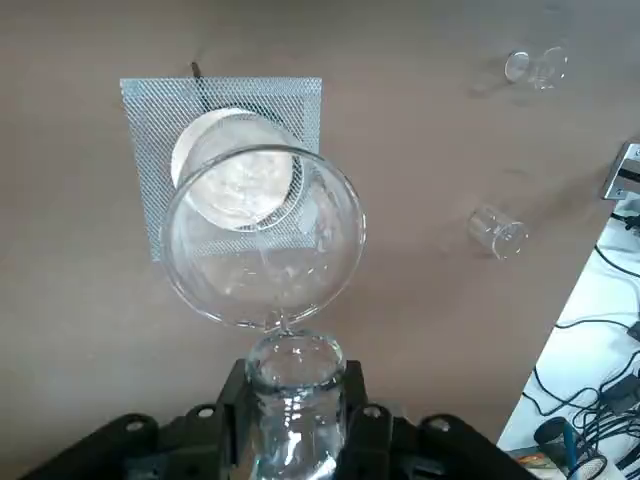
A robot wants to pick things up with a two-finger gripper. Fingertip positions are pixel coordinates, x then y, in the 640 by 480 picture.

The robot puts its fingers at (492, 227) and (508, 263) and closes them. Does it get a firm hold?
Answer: No

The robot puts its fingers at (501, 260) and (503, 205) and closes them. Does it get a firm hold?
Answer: Yes

